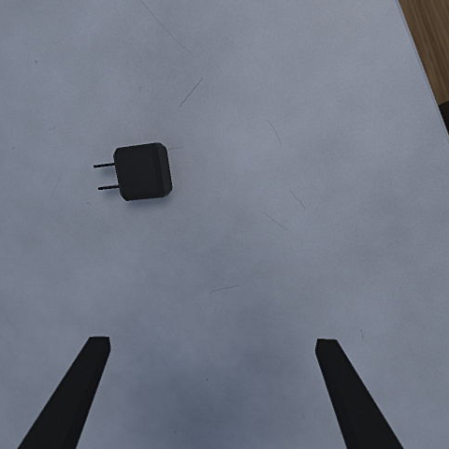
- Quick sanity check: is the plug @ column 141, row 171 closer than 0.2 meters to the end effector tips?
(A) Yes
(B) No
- A
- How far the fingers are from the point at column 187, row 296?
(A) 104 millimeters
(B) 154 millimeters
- A
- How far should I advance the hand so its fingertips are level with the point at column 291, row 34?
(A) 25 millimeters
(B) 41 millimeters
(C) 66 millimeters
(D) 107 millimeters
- D
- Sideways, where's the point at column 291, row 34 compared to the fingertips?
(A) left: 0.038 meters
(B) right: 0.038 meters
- B
